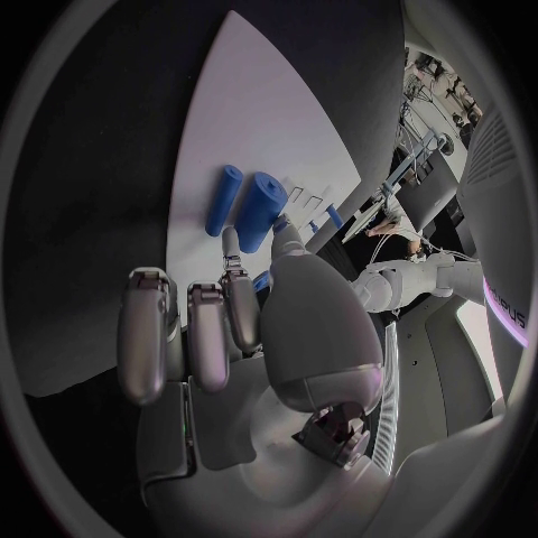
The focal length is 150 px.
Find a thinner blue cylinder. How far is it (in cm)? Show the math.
Pixel: (224, 201)
Edges: (211, 236), (235, 167)
Size in the image = √((235 - 211)² + (236 - 167)²) = 73 px
Actual size ≈ 4.9 cm
Depth = focal length × actual size / size in the image = 150 × 4.9 / 73 = 10.1 cm
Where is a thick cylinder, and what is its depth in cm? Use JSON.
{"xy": [259, 211], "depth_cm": 11.8}
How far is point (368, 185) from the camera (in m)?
0.374
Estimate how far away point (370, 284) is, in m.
0.324
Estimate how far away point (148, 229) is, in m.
0.093
